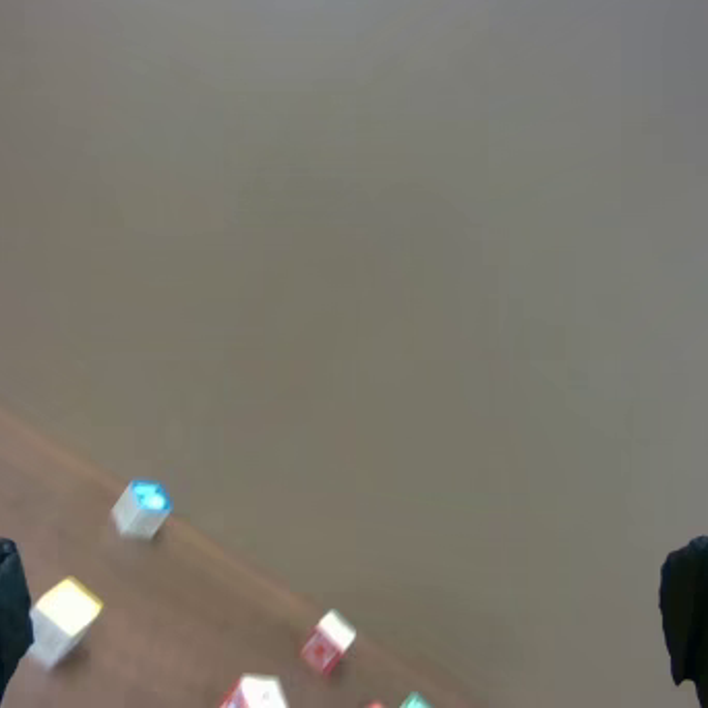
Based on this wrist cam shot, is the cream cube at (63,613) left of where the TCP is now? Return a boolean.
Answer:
True
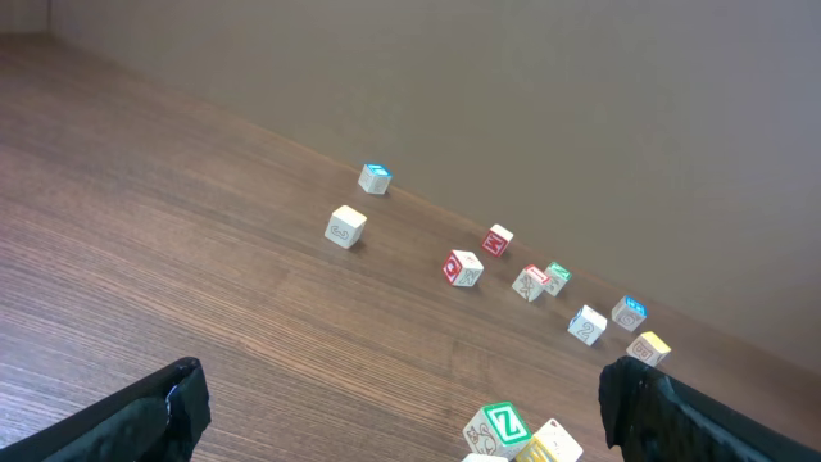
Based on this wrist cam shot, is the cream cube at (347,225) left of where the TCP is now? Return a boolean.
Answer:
True
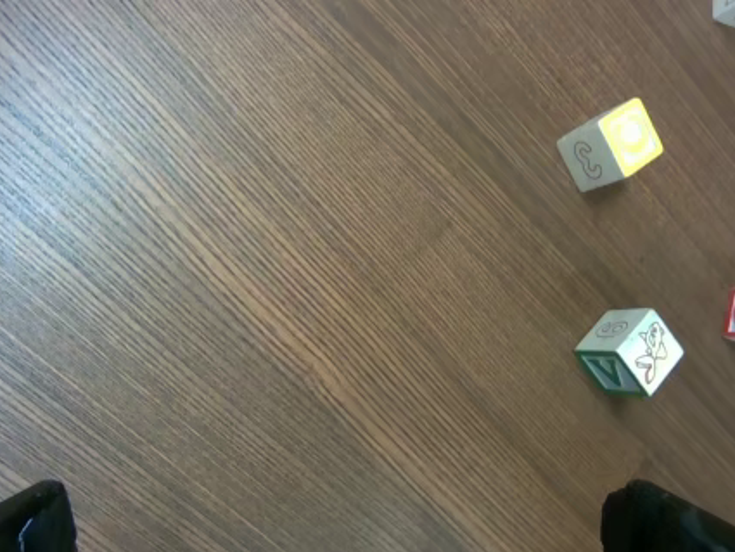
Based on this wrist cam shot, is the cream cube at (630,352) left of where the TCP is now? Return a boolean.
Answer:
False
